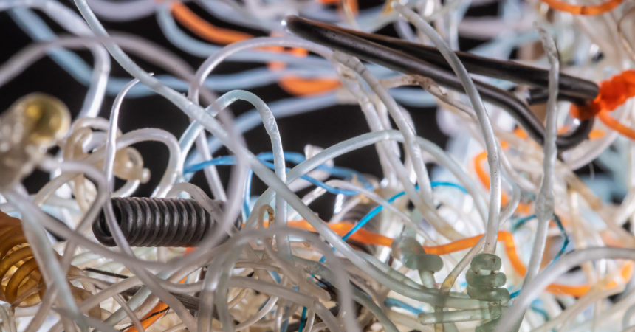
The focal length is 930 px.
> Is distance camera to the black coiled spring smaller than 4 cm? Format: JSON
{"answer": false}
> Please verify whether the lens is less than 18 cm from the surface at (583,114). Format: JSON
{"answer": true}
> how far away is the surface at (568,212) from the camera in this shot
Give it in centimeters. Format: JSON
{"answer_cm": 10.3}
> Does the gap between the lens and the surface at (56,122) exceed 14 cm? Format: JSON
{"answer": false}
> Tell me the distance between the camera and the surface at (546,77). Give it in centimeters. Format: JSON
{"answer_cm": 8.8}
